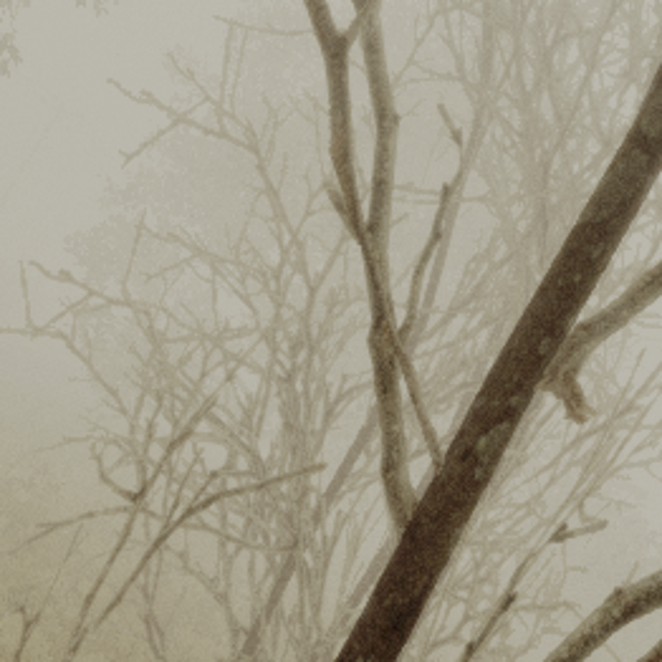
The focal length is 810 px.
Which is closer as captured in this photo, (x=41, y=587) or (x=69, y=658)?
(x=69, y=658)

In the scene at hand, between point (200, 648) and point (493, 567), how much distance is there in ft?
14.1

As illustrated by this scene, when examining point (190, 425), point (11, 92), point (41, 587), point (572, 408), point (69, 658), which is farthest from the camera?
point (11, 92)

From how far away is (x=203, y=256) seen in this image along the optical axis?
23.1 feet

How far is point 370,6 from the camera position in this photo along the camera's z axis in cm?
217

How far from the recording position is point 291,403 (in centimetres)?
678

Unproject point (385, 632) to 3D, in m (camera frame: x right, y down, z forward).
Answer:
(0.14, 0.73, 1.95)

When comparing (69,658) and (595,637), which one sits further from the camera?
(69,658)

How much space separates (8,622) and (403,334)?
23.7 ft

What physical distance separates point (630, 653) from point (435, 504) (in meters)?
23.4

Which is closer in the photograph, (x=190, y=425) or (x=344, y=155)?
(x=344, y=155)

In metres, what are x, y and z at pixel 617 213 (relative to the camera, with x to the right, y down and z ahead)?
(0.73, -0.30, 1.98)

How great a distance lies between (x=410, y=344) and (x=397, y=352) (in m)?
4.98

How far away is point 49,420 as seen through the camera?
72.2 feet

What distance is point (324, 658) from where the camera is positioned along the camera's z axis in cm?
642

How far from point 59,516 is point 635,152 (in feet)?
39.9

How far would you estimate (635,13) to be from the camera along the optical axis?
657 centimetres

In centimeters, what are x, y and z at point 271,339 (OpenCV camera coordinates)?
(-42, 7, 633)

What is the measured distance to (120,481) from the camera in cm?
1879

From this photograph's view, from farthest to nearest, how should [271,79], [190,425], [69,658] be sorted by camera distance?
[271,79] > [190,425] > [69,658]

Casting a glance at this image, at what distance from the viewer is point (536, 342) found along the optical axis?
1979 millimetres

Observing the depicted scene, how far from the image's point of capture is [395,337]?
207cm
